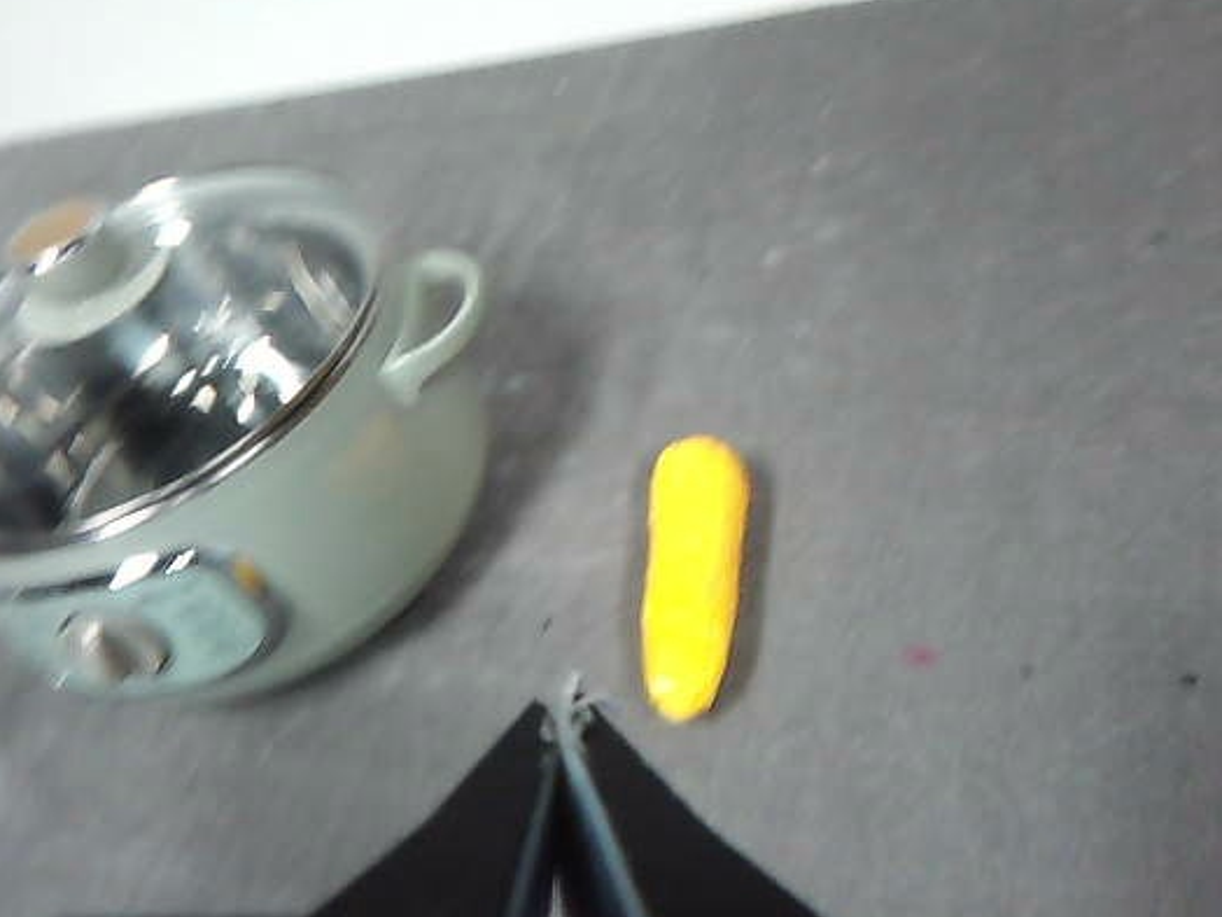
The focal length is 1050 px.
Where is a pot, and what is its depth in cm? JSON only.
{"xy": [227, 526], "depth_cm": 39.6}
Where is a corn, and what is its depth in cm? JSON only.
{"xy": [696, 575], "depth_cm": 42.1}
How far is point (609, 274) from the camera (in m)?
0.608
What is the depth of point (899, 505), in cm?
45.3
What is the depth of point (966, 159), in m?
0.576
